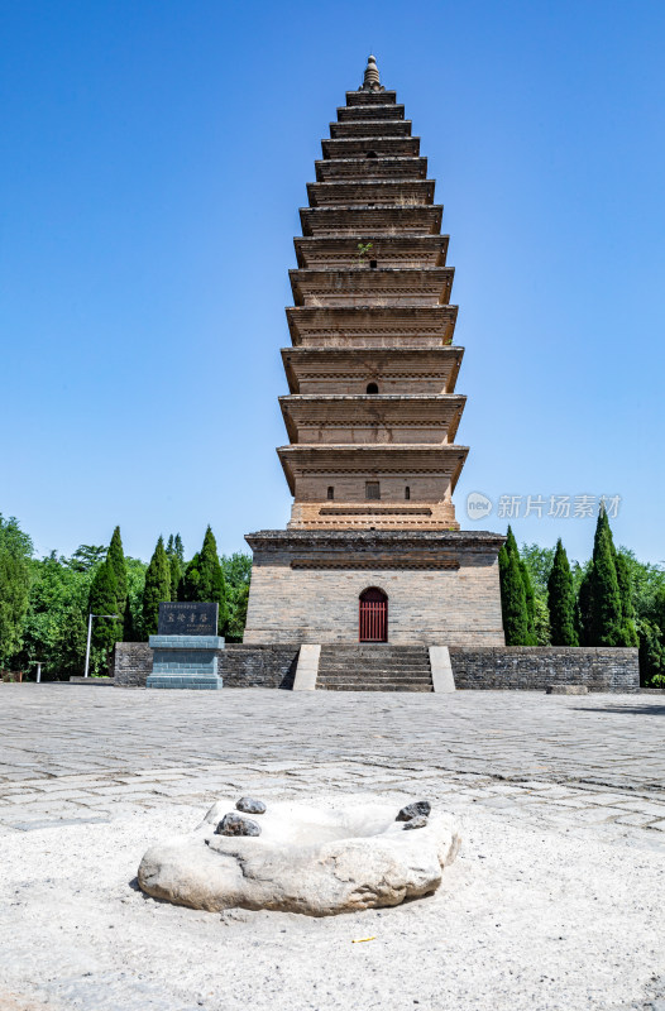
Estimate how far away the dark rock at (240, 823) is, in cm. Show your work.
Endpoints: (215, 829), (260, 830)
Physical size ≈ 17.3 cm
Size in pixels = sqrt((260 - 215)^2 + (830 - 829)^2) = 45 px
Focal length ≈ 730 px
Depth = focal length * physical size / size in pixels = 730 * 17.3 / 45 = 280.6 cm
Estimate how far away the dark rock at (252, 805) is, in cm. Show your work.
Endpoints: (236, 802), (266, 810)
Physical size ≈ 13.5 cm
Size in pixels = sqrt((266 - 236)^2 + (810 - 802)^2) = 31 px
Depth = focal length * physical size / size in pixels = 730 * 13.5 / 31 = 317.9 cm
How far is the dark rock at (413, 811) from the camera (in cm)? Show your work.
Endpoints: (396, 816), (431, 807)
Physical size ≈ 15.1 cm
Size in pixels = sqrt((431 - 396)^2 + (816 - 807)^2) = 36 px
Depth = focal length * physical size / size in pixels = 730 * 15.1 / 36 = 306.2 cm
